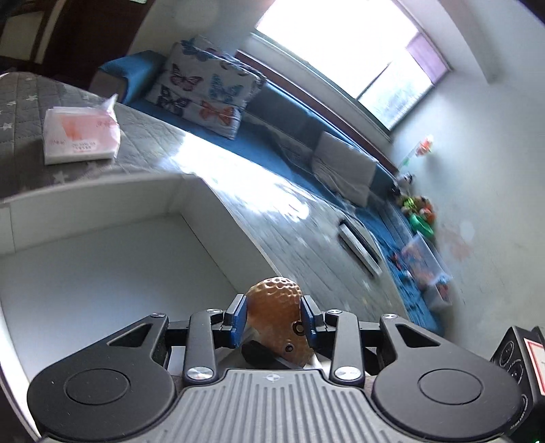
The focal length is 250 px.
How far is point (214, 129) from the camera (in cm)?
137.5
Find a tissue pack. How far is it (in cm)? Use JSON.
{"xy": [80, 135], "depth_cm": 24.6}
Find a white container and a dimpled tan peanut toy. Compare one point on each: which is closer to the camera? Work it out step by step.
White container: pixel (102, 245), depth ≈ 23.5 cm
Dimpled tan peanut toy: pixel (278, 314), depth ≈ 14.2 cm
Depths: 14.2 < 23.5
Closer to the camera: dimpled tan peanut toy
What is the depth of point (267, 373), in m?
0.062
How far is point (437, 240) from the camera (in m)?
1.910
